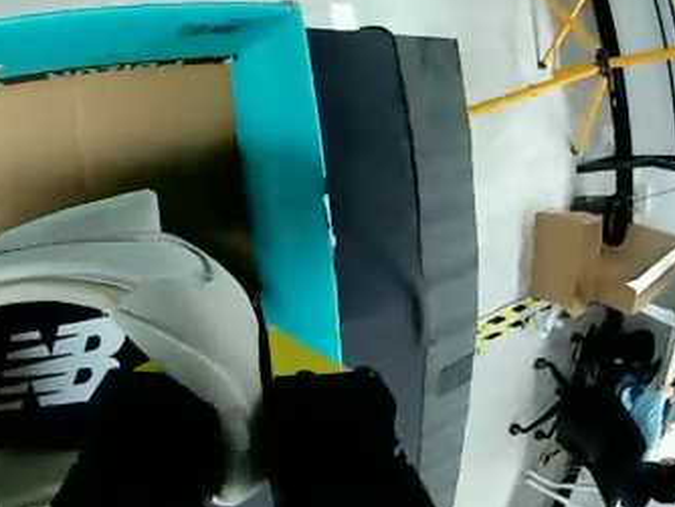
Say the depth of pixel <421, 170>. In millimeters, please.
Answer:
about 475 millimeters
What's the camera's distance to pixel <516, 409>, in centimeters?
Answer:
about 208.6 centimeters
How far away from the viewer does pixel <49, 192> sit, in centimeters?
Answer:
about 28.8 centimeters
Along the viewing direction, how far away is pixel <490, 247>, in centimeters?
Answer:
about 172.0 centimeters
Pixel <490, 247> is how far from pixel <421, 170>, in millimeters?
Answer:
about 1363 millimeters
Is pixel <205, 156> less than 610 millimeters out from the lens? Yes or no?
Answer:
yes
